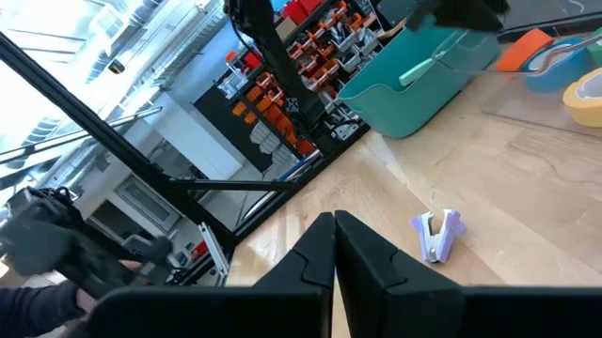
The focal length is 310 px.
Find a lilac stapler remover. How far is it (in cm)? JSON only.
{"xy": [435, 243], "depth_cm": 29.8}
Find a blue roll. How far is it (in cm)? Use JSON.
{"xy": [574, 64], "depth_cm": 33.7}
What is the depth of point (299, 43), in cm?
225.2
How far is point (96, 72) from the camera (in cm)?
373.9
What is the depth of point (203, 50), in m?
4.657
